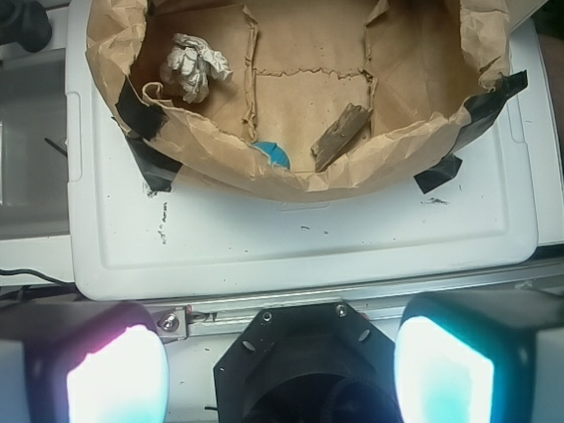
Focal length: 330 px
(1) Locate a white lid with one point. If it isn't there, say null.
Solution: <302, 246>
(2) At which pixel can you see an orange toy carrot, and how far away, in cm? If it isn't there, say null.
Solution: null
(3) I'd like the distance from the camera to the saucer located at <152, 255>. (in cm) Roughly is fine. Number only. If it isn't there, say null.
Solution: null
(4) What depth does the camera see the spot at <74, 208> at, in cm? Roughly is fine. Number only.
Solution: 28
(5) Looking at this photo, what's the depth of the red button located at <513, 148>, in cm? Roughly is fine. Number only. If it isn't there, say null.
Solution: null
